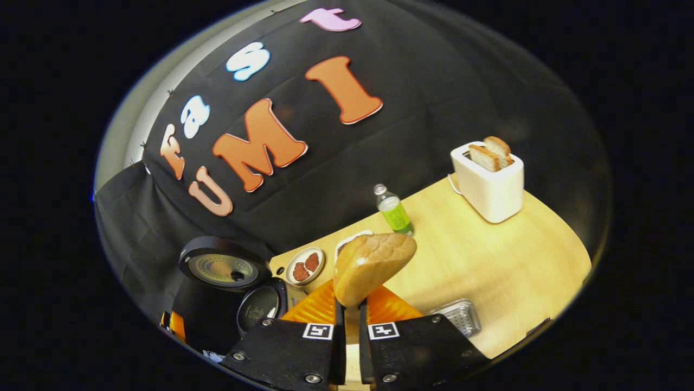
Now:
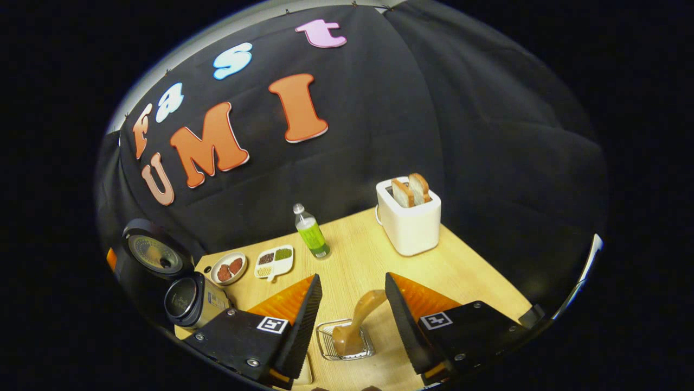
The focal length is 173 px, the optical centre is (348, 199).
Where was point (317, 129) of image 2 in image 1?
[372, 106]
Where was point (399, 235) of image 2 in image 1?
[488, 201]
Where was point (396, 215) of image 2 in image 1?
[485, 180]
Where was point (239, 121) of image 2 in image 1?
[286, 114]
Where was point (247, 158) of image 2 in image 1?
[306, 148]
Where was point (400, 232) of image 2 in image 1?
[490, 198]
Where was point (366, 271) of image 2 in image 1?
[458, 245]
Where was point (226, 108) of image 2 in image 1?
[267, 105]
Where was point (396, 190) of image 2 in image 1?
[475, 155]
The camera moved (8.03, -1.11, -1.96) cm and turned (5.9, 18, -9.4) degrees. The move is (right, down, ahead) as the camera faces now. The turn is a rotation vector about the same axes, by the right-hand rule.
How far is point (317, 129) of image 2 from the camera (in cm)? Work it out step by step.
Match in image 1: (372, 106)
Lens distortion: too large to triangulate
Depth ≈ 59.0 cm
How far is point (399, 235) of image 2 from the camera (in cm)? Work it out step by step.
Match in image 1: (488, 201)
Lens distortion: too large to triangulate
Depth ≈ 39.7 cm
